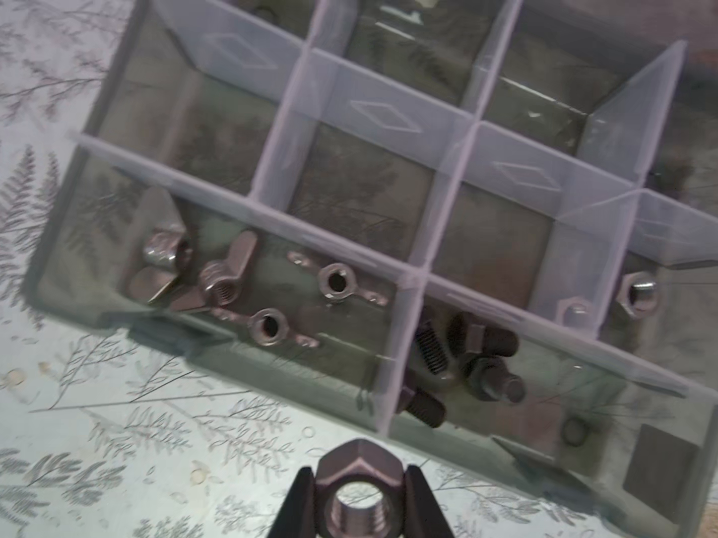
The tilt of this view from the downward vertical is 7 deg.
